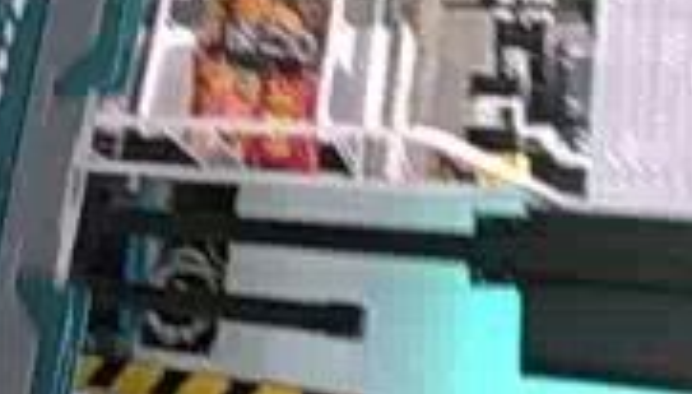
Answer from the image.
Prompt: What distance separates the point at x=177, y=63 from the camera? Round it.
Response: 133 centimetres

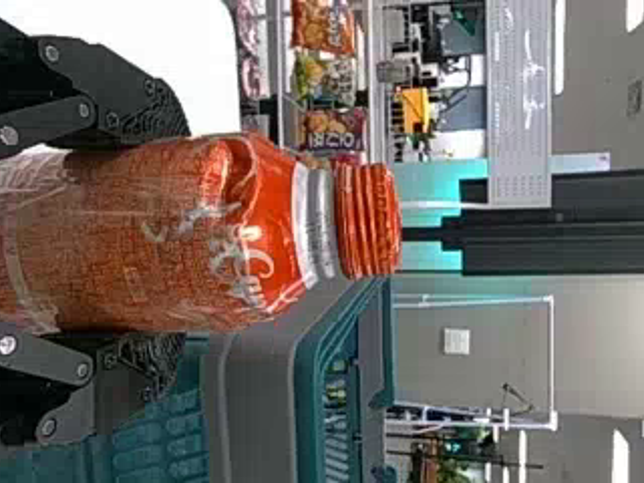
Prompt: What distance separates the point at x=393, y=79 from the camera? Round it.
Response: 136 centimetres

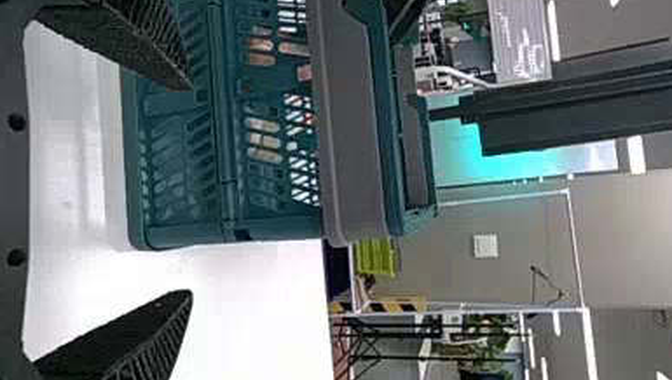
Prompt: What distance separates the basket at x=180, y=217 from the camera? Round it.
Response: 34 centimetres

